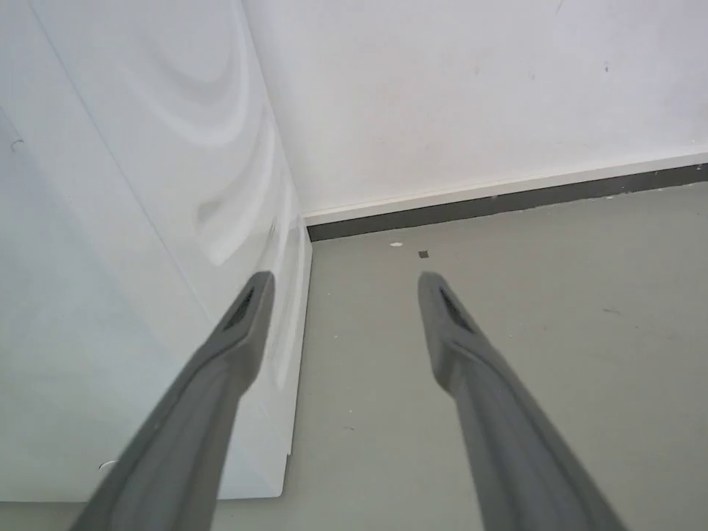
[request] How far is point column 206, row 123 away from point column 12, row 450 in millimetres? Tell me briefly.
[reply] I'd say 358 mm.
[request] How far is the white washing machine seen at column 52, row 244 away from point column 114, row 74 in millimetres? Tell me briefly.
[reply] I'd say 112 mm.
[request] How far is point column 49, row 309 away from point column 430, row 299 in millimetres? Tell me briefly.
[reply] I'd say 219 mm.
